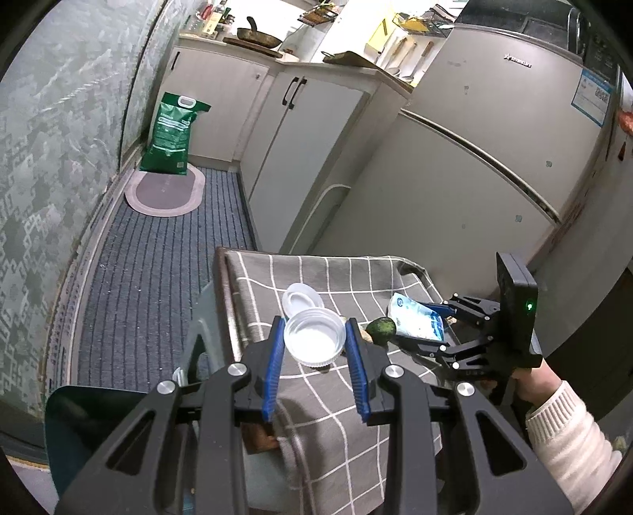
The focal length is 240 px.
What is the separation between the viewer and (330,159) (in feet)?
1.819

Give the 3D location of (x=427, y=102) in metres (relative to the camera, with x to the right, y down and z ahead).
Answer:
(0.235, -0.332, 0.383)

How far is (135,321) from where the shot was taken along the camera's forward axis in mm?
513

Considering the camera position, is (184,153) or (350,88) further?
(184,153)

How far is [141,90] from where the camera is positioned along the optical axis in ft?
2.181

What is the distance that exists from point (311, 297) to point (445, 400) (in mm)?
172

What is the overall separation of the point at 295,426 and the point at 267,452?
0.037 m

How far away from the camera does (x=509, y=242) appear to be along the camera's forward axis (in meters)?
0.265

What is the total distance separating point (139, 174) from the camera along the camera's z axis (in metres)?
0.909

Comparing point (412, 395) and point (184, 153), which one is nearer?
point (412, 395)

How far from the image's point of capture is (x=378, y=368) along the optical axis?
85 mm

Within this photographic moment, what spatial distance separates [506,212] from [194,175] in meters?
1.342

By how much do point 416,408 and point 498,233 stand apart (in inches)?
13.17

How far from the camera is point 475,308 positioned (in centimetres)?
25.4

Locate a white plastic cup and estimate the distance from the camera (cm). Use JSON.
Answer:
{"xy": [313, 339], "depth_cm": 12.2}

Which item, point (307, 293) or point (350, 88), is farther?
point (350, 88)

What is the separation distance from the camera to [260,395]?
0.071 m

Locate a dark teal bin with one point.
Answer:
(91, 432)

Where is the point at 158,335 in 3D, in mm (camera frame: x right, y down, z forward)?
(-410, 192, 526)
